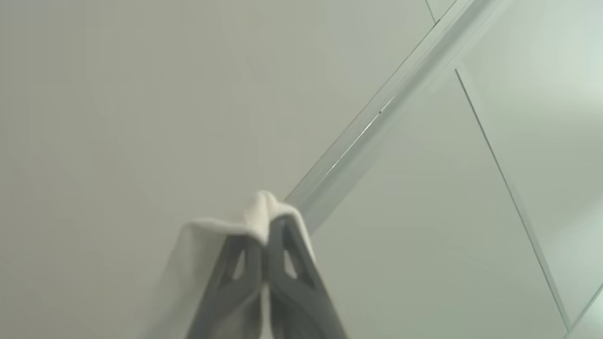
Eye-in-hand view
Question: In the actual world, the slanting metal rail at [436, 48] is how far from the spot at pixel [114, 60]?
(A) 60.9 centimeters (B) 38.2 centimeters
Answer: B

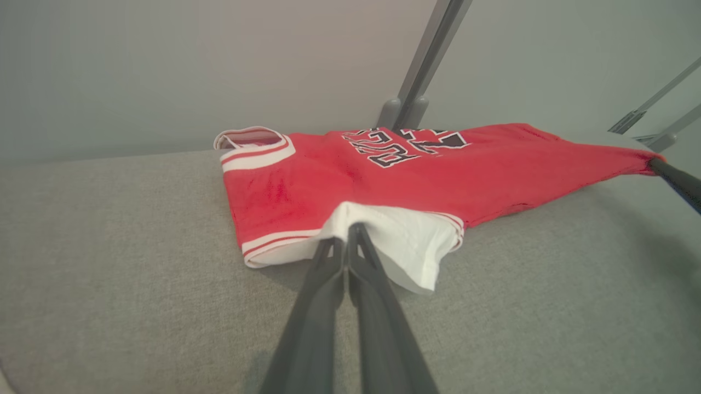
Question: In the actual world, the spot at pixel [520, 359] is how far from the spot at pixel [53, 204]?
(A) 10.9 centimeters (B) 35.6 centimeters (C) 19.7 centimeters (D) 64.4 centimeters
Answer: B

